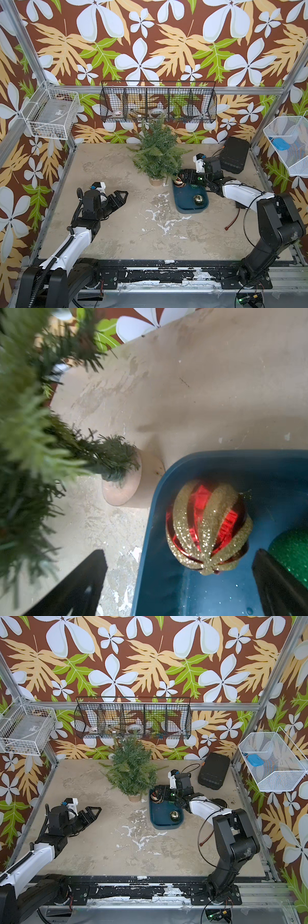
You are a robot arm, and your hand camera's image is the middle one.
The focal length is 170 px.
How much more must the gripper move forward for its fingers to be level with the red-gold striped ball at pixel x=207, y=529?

2.7 cm more.

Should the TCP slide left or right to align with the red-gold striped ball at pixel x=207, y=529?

Confirmed: right.

